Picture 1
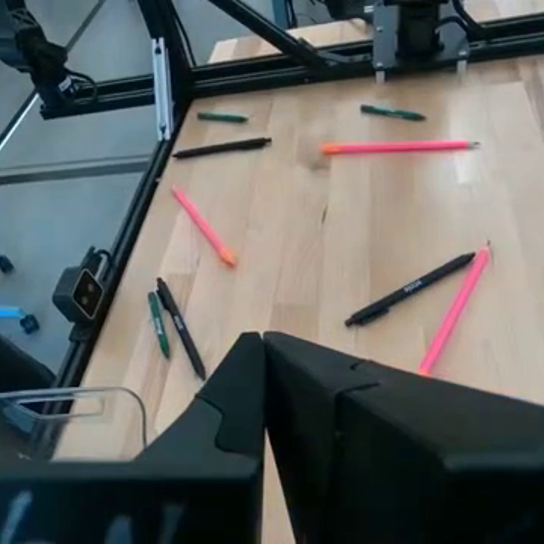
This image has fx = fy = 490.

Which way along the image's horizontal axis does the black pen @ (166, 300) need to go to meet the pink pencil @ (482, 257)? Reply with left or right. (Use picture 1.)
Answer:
right
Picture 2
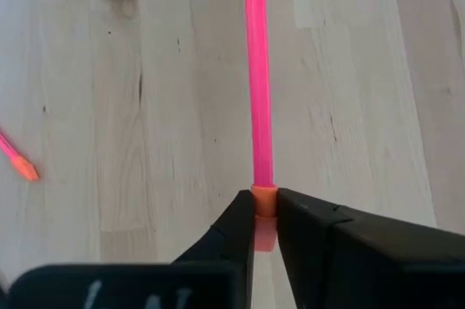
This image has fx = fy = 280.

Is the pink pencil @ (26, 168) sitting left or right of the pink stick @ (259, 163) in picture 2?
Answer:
left
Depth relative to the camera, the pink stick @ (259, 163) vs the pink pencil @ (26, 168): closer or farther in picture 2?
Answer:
closer
